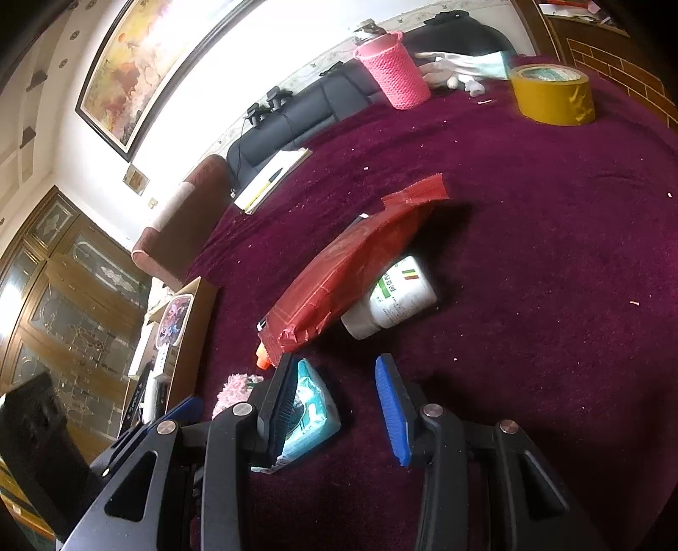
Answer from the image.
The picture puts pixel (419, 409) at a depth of 3.1 inches.
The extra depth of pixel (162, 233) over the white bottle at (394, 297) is 41.1 inches.
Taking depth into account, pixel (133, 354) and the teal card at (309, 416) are 129.9 inches apart.
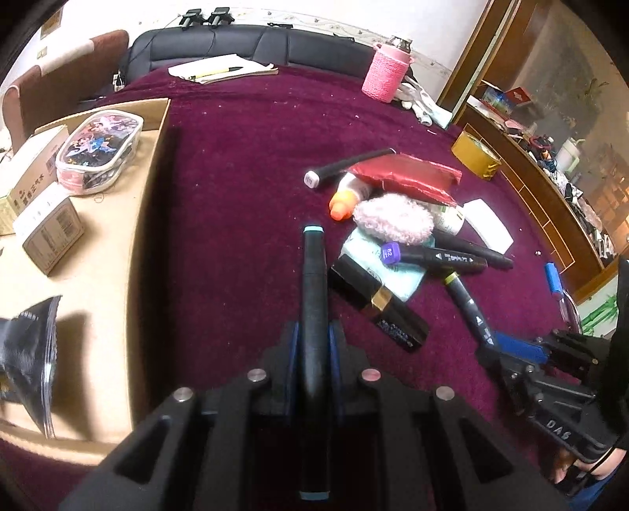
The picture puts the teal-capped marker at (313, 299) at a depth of 4.7 inches.
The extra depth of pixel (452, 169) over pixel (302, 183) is 1.5 inches.
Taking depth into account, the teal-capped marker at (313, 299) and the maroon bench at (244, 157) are 6.2 inches apart.
